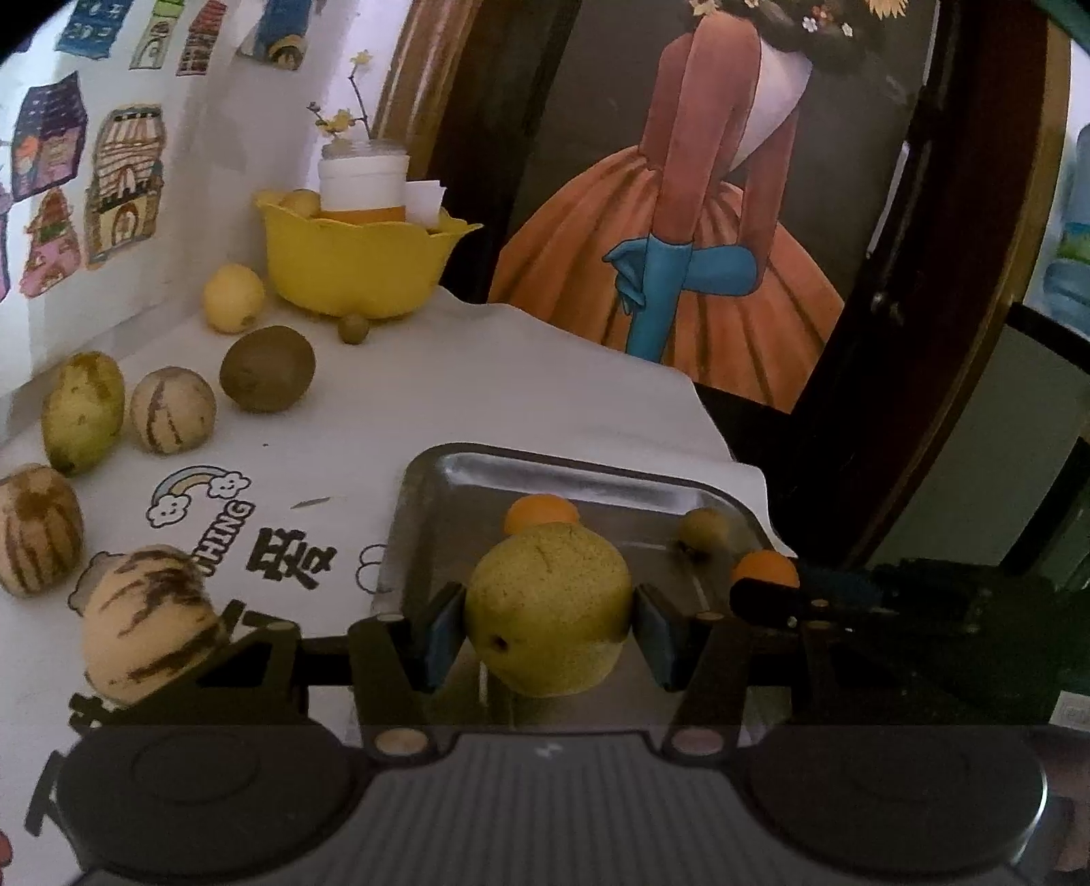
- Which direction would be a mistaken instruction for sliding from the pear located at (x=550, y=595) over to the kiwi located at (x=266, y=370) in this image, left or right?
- Right
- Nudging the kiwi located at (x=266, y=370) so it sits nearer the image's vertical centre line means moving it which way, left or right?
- Right
